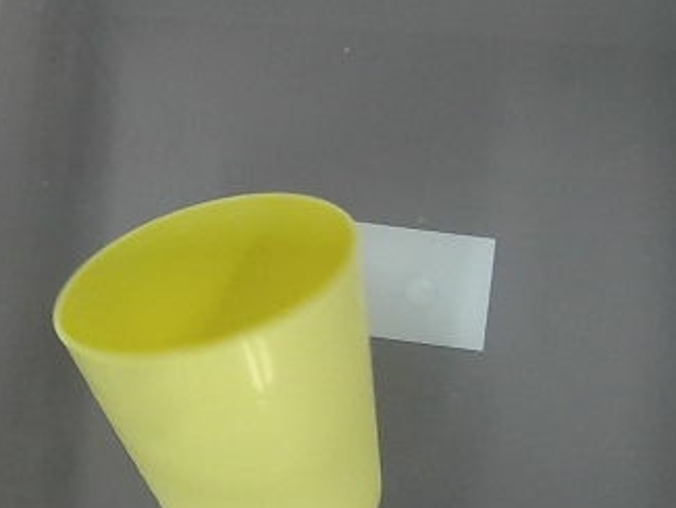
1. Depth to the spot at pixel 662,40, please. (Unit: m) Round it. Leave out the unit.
0.31
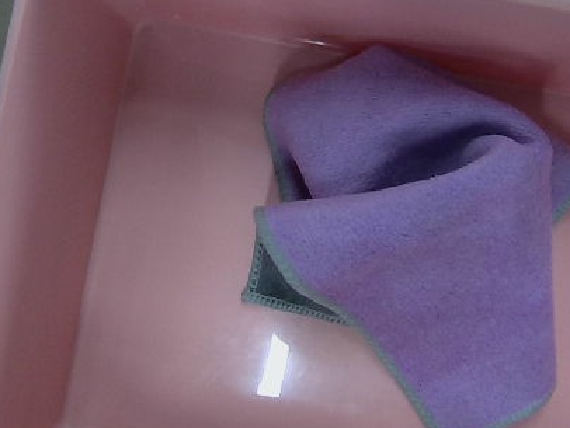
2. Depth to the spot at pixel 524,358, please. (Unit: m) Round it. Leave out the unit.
0.30
